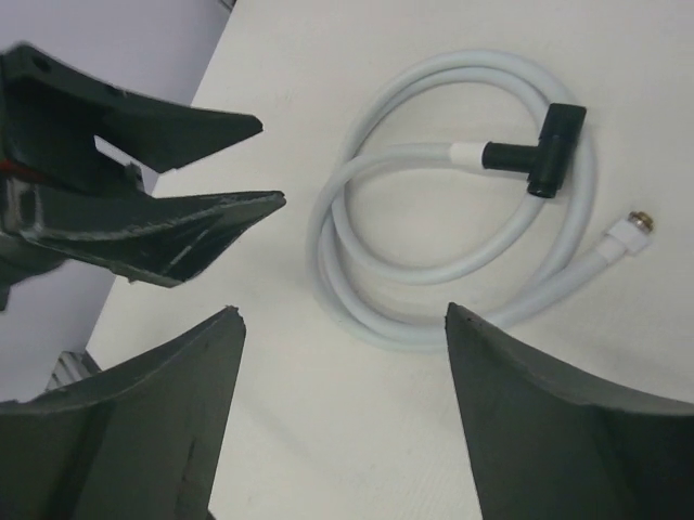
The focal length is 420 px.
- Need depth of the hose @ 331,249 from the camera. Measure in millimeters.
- The camera is 429 mm from the hose @ 331,249.
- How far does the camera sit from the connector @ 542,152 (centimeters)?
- Roughly 29.8 cm from the viewpoint.
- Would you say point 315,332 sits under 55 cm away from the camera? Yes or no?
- yes
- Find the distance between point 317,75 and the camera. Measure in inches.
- About 21.0 in from the camera.
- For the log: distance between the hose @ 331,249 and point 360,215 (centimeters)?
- 4.6 cm
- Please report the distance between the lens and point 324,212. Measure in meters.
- Estimated at 0.447 m.
